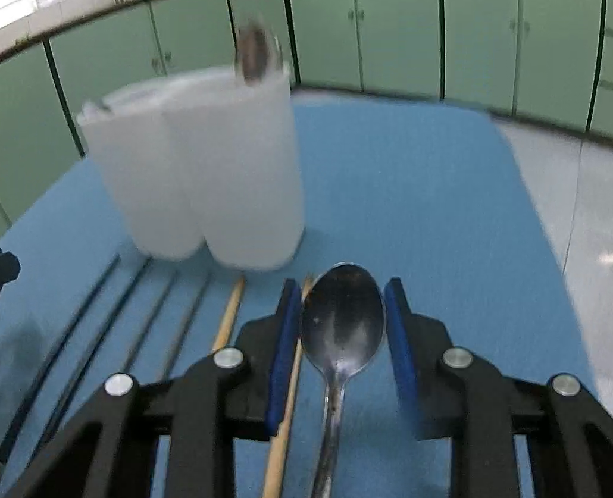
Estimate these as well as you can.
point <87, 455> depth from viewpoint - 54 millimeters
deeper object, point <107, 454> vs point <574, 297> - point <574, 297>
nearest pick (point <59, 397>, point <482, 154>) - point <59, 397>
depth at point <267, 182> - 214 millimeters
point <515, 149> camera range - 1271 millimeters
